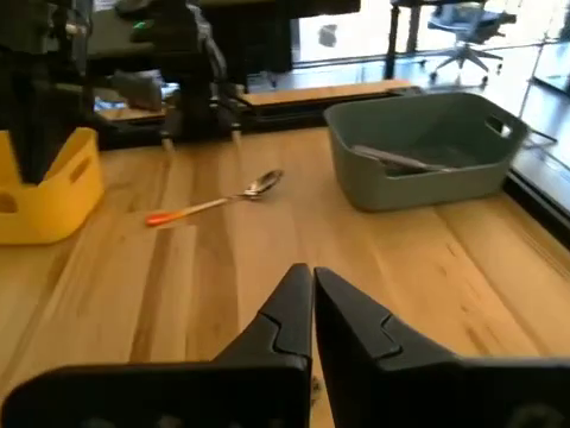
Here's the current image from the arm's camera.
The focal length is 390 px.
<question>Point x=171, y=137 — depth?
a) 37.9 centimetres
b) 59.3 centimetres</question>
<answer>b</answer>
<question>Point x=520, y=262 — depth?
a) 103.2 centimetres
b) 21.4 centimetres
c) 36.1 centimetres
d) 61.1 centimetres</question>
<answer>c</answer>
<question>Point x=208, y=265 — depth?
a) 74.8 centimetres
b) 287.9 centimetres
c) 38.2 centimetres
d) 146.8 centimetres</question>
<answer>c</answer>
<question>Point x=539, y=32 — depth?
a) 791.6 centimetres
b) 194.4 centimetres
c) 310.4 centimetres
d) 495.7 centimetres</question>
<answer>c</answer>
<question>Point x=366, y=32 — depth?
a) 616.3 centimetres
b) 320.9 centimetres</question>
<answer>b</answer>
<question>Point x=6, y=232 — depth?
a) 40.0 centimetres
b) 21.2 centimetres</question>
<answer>a</answer>
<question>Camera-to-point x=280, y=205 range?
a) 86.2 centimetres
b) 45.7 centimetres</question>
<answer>b</answer>
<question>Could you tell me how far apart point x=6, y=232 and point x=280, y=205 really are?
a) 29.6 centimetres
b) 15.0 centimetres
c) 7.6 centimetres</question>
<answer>a</answer>
